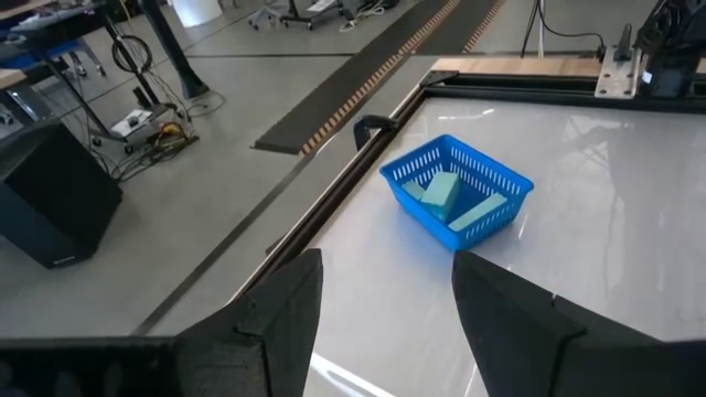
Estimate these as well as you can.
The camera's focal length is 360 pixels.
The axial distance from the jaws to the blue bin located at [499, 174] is 12.4 in.
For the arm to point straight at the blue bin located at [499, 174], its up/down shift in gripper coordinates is 2.3 in down.
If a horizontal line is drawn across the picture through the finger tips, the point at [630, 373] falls below it.
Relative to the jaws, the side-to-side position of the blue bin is 6.3 in to the right.
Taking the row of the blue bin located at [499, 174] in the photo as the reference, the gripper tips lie below it.
